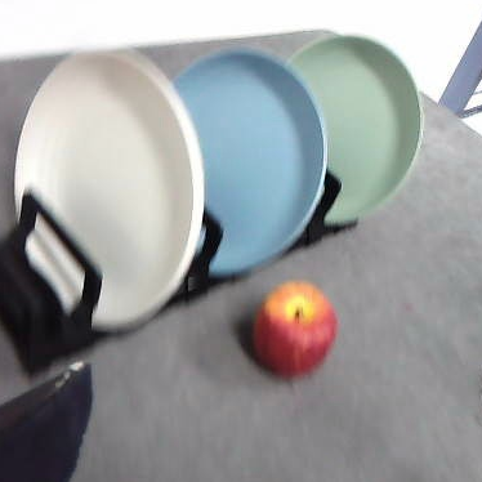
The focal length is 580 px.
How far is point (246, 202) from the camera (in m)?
0.538
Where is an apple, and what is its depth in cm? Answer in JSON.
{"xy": [295, 325], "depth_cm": 46.7}
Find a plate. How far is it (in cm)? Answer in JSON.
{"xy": [108, 157], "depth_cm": 48.4}
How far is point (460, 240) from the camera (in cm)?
73.7
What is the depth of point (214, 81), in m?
0.551
